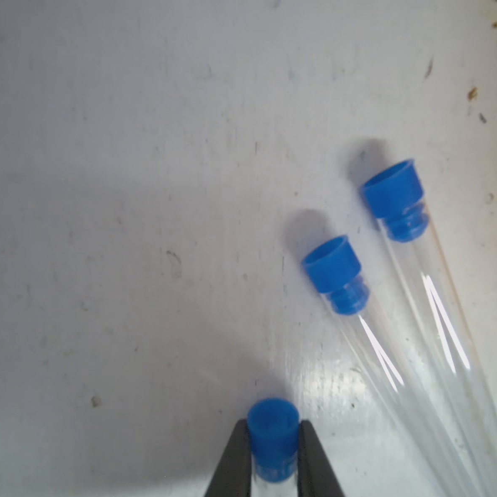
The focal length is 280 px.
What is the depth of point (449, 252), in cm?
10.1
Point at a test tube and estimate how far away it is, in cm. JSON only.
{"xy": [393, 191], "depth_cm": 8.5}
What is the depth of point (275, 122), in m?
0.087
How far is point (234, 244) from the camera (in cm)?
9.0
